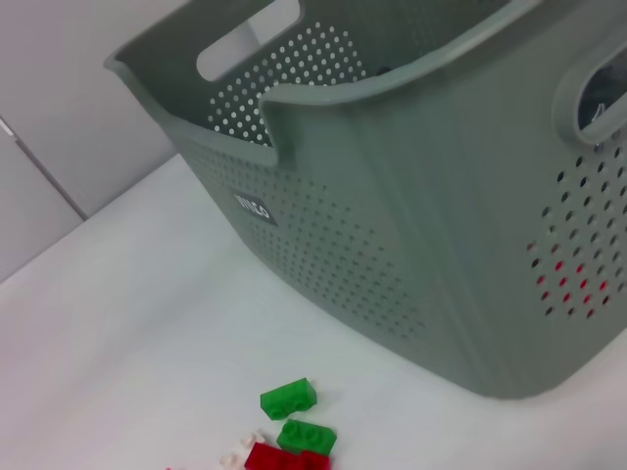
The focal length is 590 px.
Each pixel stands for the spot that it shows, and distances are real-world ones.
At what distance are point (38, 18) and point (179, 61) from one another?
29.8 centimetres

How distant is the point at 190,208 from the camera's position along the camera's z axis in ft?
2.144

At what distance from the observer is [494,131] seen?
0.206 metres

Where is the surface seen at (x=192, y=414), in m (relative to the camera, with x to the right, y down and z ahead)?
(-0.087, 0.121, 0.409)

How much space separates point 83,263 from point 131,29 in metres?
0.292

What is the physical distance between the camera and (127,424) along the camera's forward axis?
1.414 ft

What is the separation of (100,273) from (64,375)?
14.2 cm

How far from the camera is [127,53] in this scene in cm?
45.5

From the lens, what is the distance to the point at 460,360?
11.46 inches

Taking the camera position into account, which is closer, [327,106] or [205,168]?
[327,106]

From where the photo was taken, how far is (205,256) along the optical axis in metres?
0.561

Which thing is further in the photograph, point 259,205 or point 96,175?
point 96,175

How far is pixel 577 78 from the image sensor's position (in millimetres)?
210

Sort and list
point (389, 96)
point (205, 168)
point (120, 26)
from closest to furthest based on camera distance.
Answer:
point (389, 96) → point (205, 168) → point (120, 26)

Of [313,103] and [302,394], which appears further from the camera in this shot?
[302,394]

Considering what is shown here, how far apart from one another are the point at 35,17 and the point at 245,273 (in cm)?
41.2

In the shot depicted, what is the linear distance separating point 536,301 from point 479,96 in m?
0.107

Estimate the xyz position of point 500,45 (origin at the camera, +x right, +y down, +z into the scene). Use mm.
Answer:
(57, -61, 188)

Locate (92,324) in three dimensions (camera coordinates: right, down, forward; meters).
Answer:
(-0.212, 0.081, 0.558)

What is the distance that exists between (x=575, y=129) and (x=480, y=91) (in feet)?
0.153

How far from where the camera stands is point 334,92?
19.8 cm

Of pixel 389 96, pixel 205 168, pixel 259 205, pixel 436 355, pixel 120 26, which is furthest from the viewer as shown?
pixel 120 26

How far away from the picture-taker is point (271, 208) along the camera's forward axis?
33.6 cm
